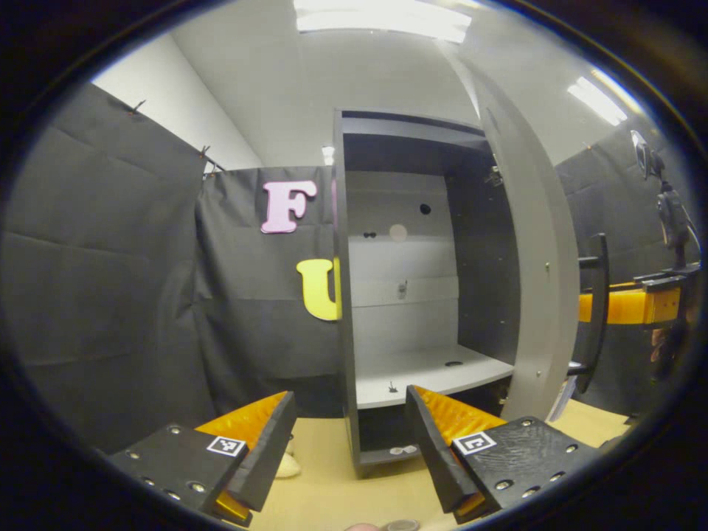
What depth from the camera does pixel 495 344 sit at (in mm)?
466

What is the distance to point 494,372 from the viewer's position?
0.394 m

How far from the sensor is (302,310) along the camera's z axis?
0.938m

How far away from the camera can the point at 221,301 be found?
867 millimetres

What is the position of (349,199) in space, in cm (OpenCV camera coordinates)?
(-1.3, -21.9, 66.5)

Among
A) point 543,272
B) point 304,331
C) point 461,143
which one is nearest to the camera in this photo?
point 543,272

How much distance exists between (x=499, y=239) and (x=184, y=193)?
127.1 cm

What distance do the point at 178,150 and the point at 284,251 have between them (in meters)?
0.864

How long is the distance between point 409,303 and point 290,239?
2.137 feet

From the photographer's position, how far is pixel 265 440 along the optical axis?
75mm

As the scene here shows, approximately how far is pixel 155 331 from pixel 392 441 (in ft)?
2.826

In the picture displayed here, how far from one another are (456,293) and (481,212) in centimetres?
28.1

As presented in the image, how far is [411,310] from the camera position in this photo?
0.632 meters

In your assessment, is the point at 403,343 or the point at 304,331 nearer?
the point at 403,343

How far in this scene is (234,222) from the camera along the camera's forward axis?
1.002m

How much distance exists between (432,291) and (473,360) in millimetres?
251

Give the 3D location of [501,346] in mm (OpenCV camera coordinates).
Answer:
(345, 211, 438)

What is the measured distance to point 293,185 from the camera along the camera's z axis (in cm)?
113.7

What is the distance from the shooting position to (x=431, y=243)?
0.676 m

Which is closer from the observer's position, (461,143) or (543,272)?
(543,272)

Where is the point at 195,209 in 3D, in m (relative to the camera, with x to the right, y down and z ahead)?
(-0.792, -0.329, 0.964)

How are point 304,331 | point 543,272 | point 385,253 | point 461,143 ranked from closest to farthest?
point 543,272, point 461,143, point 385,253, point 304,331
